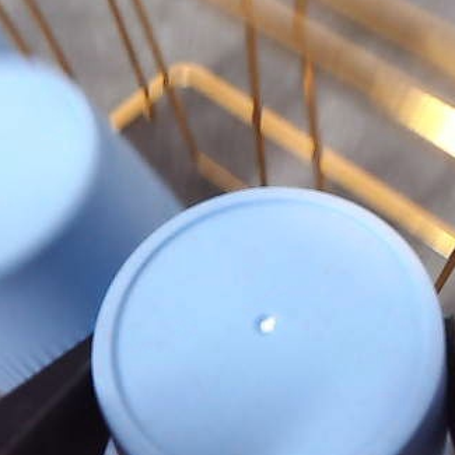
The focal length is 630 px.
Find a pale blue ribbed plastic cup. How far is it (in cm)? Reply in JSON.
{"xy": [269, 342], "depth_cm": 9.6}
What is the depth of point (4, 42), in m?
0.207
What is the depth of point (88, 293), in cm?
13.9
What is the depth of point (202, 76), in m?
0.333
